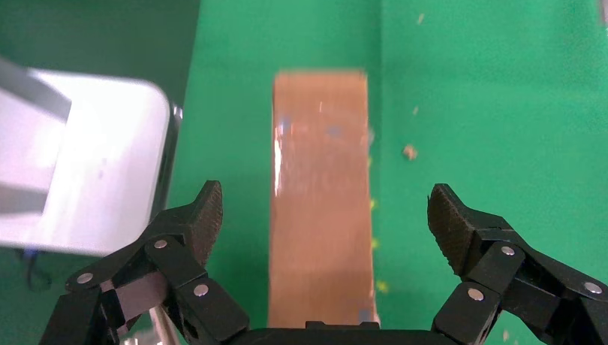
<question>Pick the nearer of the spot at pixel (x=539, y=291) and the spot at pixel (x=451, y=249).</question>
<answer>the spot at pixel (x=539, y=291)</answer>
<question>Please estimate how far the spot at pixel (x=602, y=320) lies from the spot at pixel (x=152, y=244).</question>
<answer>about 12.0 cm</answer>
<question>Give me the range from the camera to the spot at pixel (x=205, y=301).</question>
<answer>about 7.8 cm</answer>
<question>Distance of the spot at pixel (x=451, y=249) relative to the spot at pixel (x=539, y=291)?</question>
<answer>about 3.9 cm</answer>
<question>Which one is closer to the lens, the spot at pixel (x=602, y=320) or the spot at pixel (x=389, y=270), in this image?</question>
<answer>the spot at pixel (x=602, y=320)</answer>
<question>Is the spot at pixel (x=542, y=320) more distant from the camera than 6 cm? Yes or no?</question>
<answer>yes</answer>
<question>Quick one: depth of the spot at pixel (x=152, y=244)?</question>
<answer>about 10.1 cm</answer>
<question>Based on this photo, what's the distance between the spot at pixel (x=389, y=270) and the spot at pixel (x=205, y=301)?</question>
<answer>about 29.2 cm</answer>
